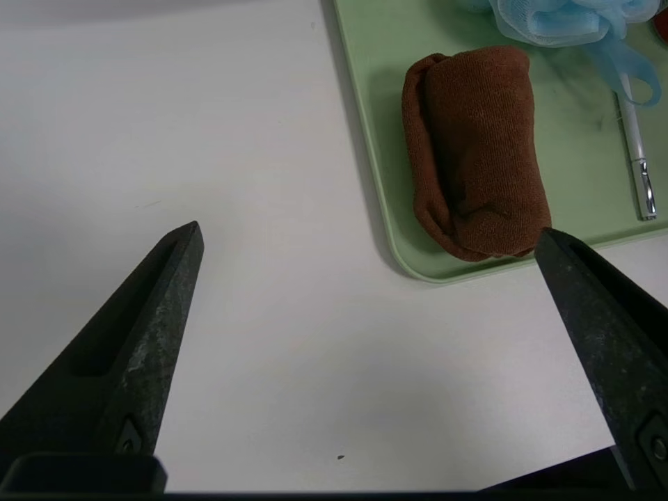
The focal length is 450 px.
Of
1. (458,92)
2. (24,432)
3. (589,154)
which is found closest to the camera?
(24,432)

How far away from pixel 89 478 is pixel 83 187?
270mm

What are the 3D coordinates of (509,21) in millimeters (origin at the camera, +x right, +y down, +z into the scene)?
(118, -154, 300)

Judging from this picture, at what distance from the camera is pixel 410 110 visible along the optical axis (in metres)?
0.288

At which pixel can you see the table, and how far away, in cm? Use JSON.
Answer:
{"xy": [98, 140], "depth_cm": 28.9}

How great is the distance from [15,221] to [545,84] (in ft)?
1.253

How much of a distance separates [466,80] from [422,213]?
0.271 feet

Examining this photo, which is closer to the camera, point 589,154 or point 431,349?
point 431,349

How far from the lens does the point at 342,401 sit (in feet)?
0.965

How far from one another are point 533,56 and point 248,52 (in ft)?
0.708

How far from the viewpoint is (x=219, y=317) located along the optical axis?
288 mm

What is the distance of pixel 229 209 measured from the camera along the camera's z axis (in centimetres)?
29.7

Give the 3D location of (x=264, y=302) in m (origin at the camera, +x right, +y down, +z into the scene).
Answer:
(-0.046, 0.034, 0.293)

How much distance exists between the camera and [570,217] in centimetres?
33.3

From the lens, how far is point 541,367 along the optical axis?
0.319 metres

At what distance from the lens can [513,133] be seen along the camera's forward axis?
0.828ft

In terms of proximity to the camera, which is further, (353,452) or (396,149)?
(396,149)

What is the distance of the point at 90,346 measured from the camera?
80 millimetres
